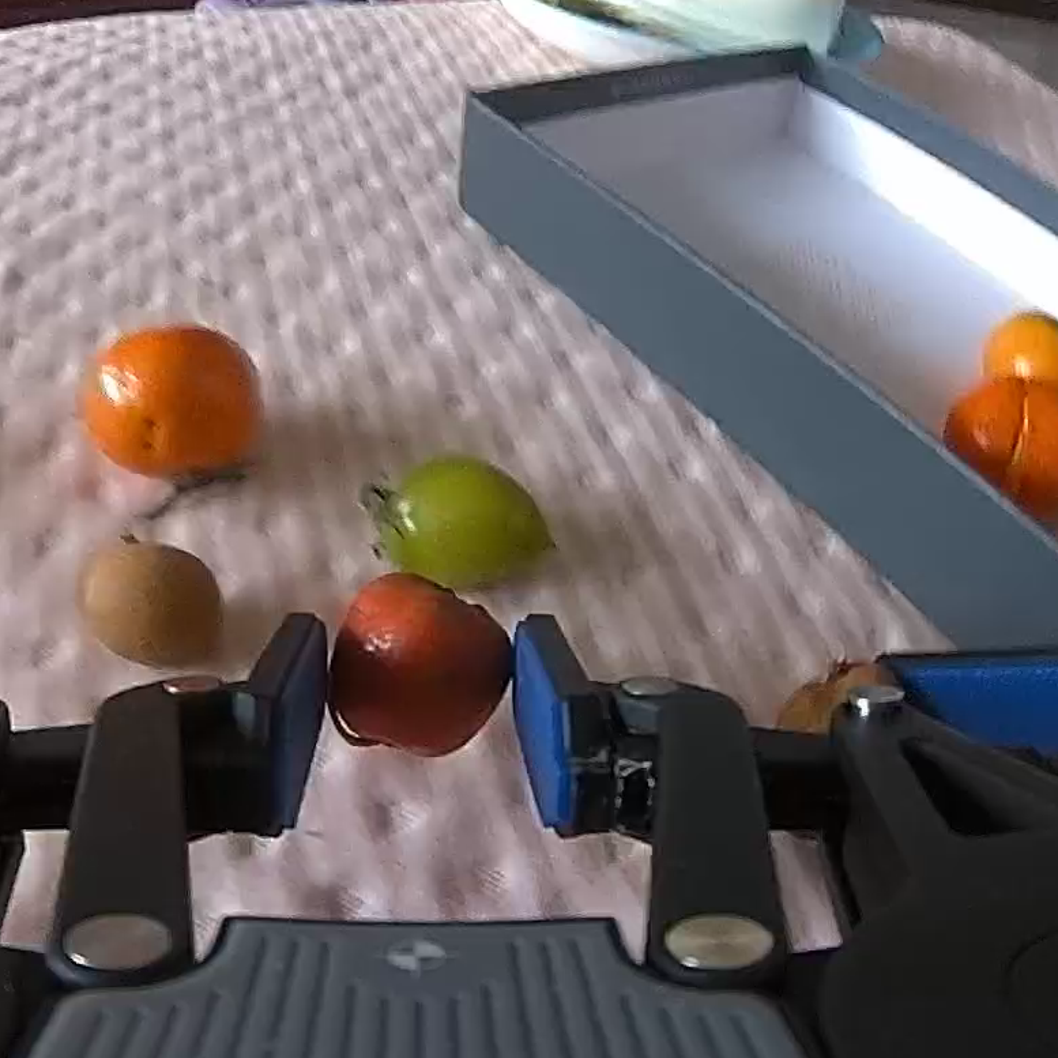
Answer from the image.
Q: A lid slides in horizontally and hides the brown fruit at (149,601) only after hiding the green tomato-like fruit at (462,523). From which side of the image does it enter: right or left?
A: right
Q: Would a line sliding down from the top of the photo reach the red fruit at (421,682) before the green tomato-like fruit at (462,523)?
A: no
Q: Taking x as the pixel column, increasing rightward, which object would argmin over x return: the red fruit at (421,682) or the brown fruit at (149,601)?
A: the brown fruit
